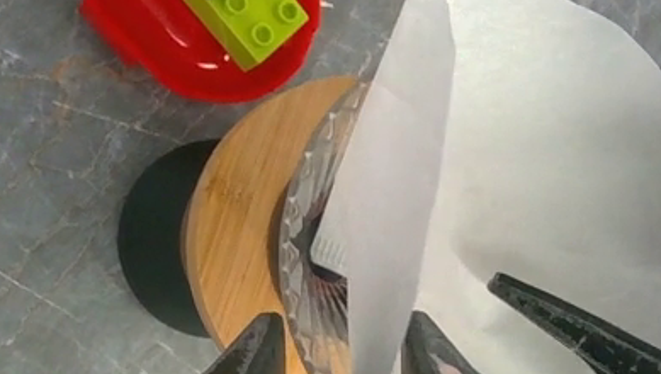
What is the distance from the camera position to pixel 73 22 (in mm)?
323

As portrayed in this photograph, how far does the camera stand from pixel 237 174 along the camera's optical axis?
201mm

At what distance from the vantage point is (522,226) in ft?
0.543

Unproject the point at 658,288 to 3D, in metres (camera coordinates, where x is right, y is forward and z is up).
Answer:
(0.074, 0.162, -0.023)

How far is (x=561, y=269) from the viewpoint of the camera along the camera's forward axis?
166 mm

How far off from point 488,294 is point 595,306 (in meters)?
0.024

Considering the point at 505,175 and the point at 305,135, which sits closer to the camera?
the point at 505,175

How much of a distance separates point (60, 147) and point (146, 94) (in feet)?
0.147

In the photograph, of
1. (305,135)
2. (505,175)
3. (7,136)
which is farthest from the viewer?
(7,136)

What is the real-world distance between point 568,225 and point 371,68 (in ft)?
0.773

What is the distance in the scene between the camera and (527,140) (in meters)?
0.158

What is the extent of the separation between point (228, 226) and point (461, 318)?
0.069m

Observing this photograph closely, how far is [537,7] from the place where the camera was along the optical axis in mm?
143

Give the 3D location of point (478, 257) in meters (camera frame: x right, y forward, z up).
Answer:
(0.034, 0.168, -0.016)

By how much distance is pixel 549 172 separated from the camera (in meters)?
0.160

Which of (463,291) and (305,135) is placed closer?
(463,291)

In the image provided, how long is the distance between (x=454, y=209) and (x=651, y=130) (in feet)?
0.146

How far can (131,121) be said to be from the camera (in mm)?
331

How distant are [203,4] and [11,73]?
85mm

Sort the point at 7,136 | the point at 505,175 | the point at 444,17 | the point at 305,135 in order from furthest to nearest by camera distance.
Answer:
1. the point at 7,136
2. the point at 305,135
3. the point at 505,175
4. the point at 444,17

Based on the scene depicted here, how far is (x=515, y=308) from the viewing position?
0.161 m

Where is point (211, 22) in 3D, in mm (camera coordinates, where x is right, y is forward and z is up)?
(-49, 311, 67)
